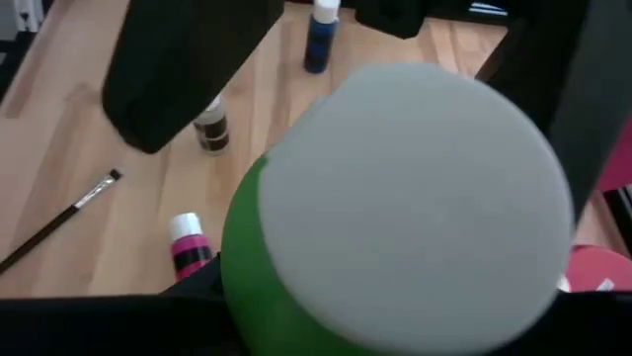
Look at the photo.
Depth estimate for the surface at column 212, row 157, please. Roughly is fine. about 36 centimeters
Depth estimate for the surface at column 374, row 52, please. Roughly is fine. about 47 centimeters
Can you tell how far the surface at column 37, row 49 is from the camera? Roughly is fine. about 40 centimeters
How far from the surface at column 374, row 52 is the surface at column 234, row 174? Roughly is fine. about 28 centimeters
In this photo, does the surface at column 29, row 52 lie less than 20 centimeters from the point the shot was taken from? no
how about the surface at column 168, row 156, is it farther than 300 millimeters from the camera yes
